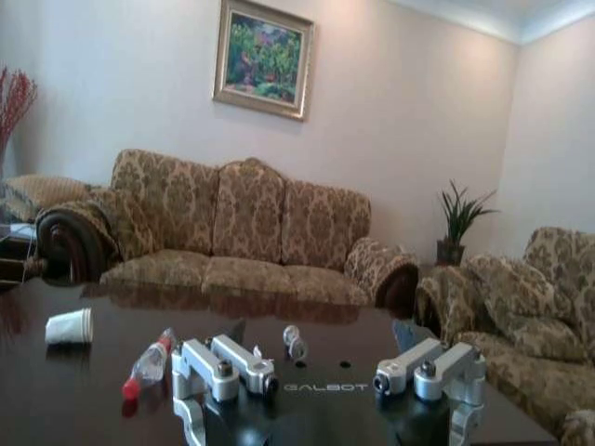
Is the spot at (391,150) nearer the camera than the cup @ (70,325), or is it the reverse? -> The cup @ (70,325)
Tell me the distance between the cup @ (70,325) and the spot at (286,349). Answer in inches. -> 25.7 in
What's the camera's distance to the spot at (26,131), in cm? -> 234.0 cm
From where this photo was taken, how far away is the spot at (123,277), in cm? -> 169.6 cm
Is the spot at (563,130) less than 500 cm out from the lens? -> Yes
